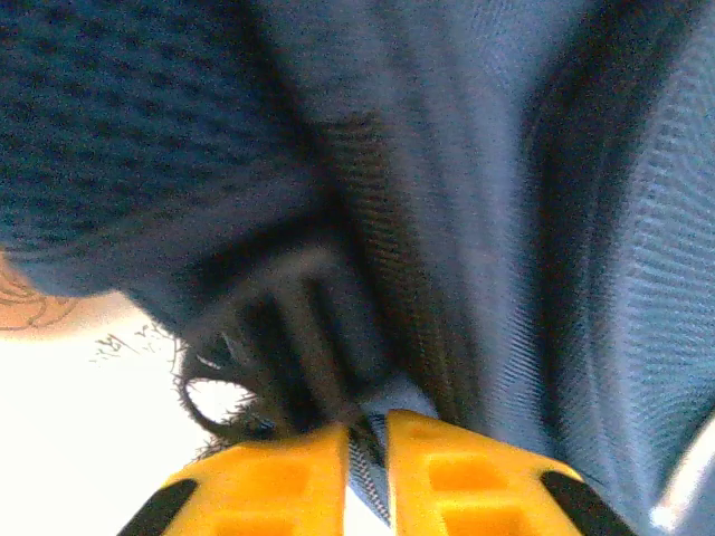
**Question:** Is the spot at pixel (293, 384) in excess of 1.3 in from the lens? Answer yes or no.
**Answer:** Yes.

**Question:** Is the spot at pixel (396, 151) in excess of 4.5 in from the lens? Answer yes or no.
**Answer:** No.

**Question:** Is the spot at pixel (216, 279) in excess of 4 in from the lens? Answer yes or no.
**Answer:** No.

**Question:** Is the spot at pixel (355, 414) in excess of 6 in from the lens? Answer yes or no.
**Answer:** No.

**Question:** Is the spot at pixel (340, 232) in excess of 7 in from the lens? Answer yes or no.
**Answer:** No.

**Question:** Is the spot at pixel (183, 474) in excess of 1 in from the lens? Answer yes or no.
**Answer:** Yes.

